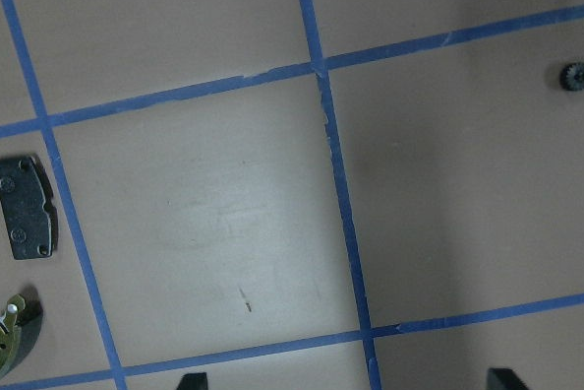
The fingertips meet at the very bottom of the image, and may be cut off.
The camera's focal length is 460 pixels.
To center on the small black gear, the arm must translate right.
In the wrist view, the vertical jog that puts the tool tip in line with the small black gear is 14.7 cm up.
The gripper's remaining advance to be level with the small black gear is 22.2 cm.
